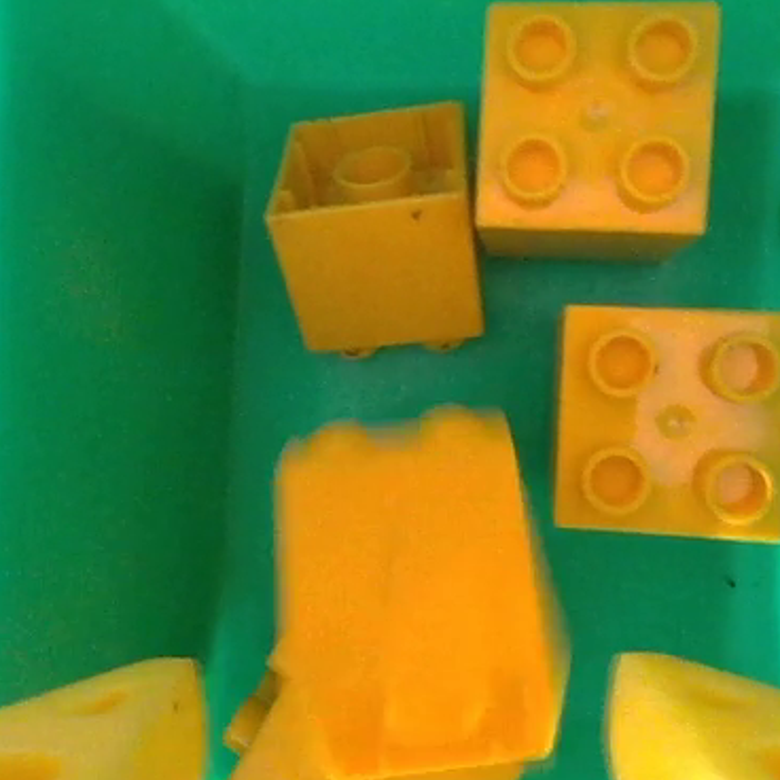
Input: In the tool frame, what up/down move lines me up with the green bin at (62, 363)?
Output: 26 millimeters up
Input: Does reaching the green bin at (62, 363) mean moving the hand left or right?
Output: Left
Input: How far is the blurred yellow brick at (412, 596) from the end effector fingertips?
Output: 23 millimeters
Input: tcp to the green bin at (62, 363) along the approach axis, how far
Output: 34 millimeters
